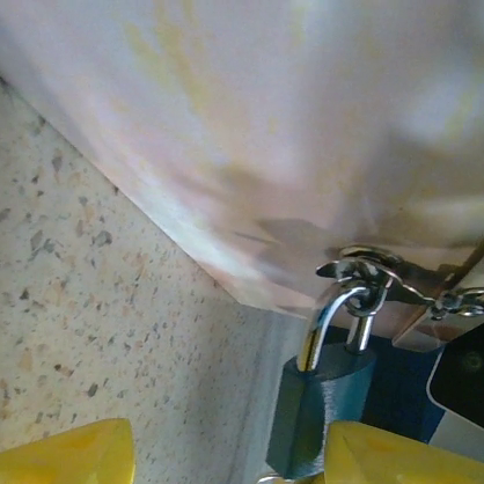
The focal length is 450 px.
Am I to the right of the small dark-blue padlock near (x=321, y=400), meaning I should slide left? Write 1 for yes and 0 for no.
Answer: 0
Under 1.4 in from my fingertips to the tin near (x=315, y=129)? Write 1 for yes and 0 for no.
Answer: 0
